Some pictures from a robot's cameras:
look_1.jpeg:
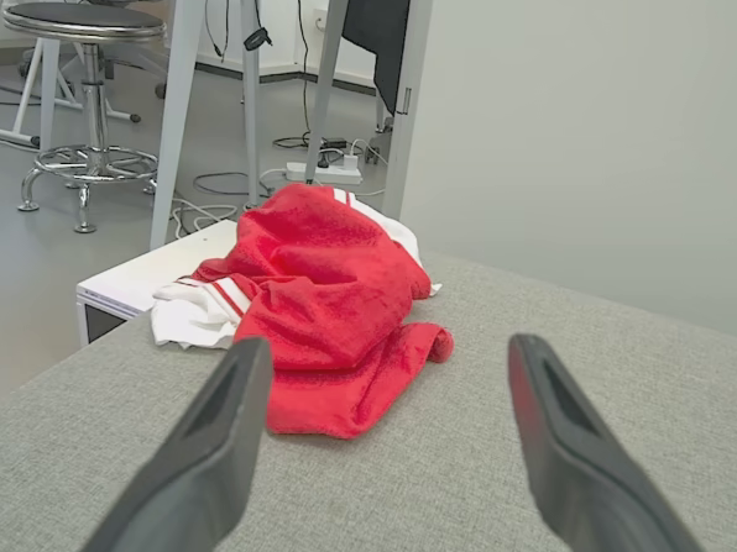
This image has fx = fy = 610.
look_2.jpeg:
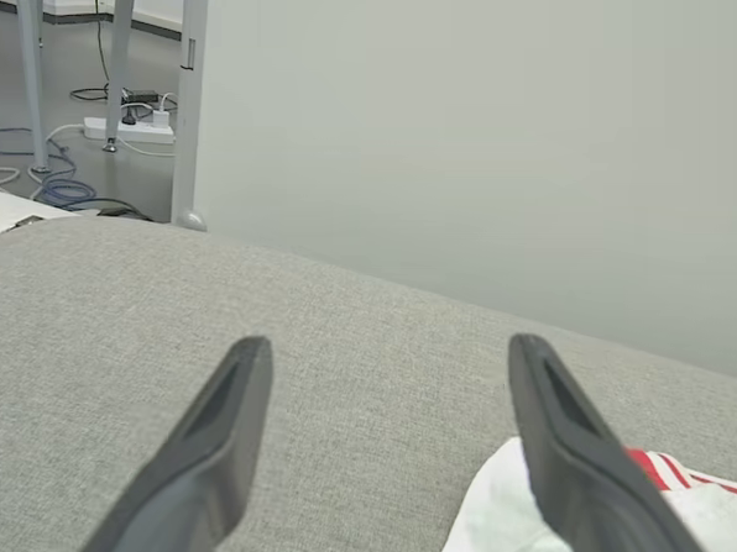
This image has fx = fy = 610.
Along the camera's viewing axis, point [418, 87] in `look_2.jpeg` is 65.2 centimetres out.
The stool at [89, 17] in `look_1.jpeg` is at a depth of 127.4 centimetres.
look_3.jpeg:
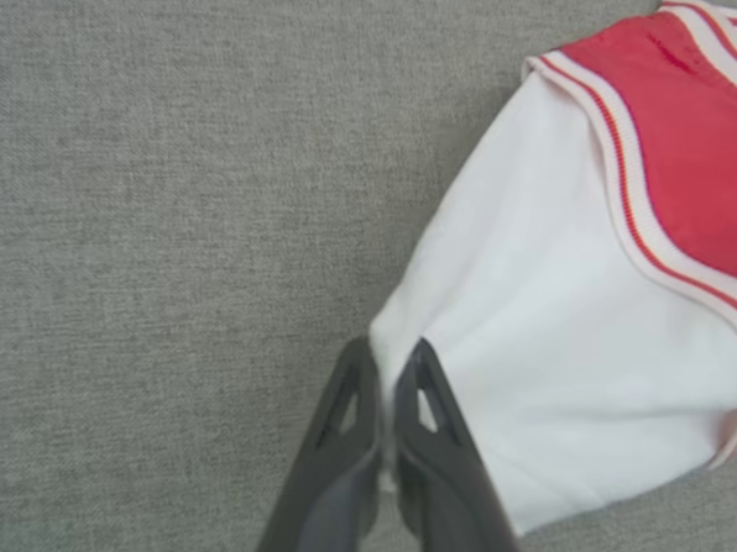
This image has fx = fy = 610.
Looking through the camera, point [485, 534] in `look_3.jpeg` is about 6.6 centimetres away.
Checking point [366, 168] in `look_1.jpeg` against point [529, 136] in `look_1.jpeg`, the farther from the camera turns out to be point [366, 168] in `look_1.jpeg`.
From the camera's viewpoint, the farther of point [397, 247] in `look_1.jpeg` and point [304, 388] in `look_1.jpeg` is point [397, 247] in `look_1.jpeg`.
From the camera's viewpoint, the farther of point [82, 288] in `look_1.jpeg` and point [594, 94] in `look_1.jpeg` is point [82, 288] in `look_1.jpeg`.
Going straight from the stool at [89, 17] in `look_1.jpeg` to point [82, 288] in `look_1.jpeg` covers 73.6 centimetres.
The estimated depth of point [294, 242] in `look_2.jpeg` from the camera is 77.0 centimetres.
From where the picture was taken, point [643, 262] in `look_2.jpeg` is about 66.6 centimetres away.
